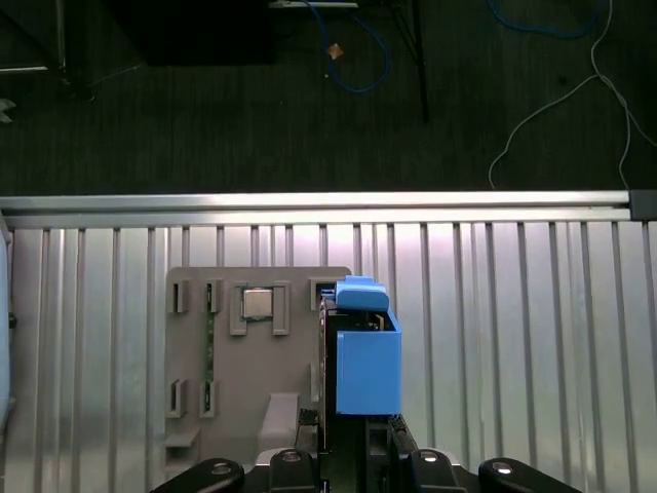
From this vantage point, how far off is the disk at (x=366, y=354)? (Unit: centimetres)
12.0 cm
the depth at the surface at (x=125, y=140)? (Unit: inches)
51.4 in
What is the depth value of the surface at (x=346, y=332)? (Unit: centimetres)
12.1 cm
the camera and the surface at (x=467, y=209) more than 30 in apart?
nope
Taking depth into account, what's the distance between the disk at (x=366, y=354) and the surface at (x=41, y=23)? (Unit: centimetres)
174.2 cm
